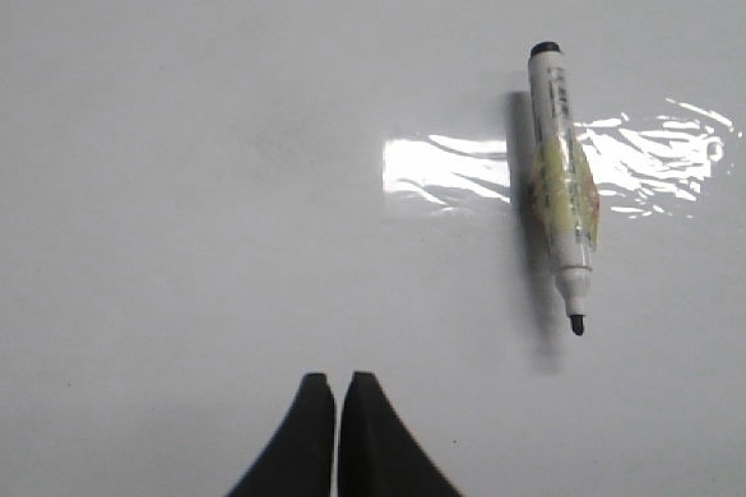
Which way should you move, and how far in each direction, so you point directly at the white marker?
0.093 metres to the right, 0.001 metres up
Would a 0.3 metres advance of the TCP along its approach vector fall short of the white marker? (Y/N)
N
